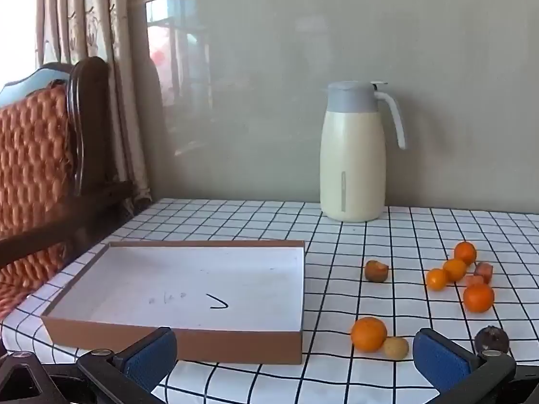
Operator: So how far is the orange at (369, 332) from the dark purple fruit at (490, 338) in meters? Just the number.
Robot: 0.137
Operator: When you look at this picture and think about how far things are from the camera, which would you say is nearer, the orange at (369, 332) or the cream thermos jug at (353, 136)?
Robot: orange
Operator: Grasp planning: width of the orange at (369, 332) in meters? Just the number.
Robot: 0.040
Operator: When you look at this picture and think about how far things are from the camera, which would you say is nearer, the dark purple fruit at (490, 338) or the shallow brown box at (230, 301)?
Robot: dark purple fruit
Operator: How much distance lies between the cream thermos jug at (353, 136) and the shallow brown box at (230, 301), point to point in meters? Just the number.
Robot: 0.377
